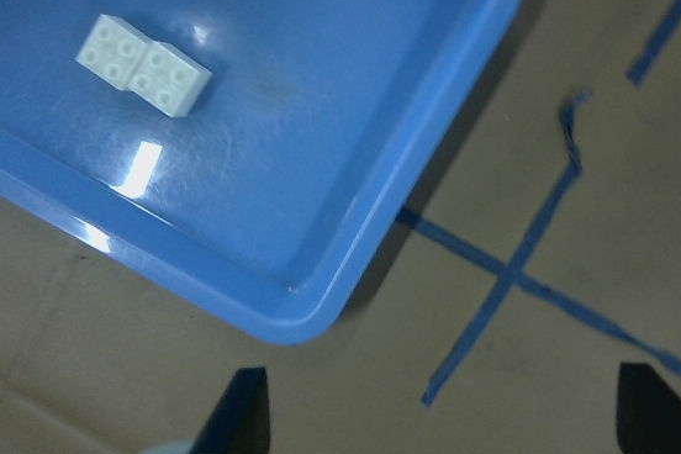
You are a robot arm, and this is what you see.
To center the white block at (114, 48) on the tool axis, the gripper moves 17.4 cm to the left and 10.9 cm up.
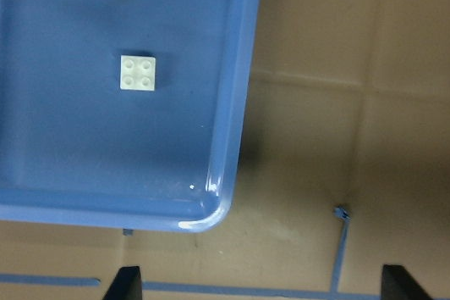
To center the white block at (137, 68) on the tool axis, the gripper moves 10.4 cm to the left and 9.1 cm up.
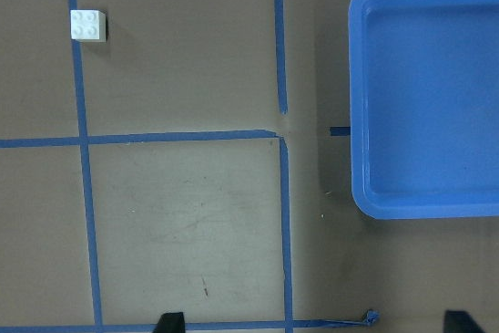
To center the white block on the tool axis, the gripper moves 23.5 cm to the left and 17.9 cm up.
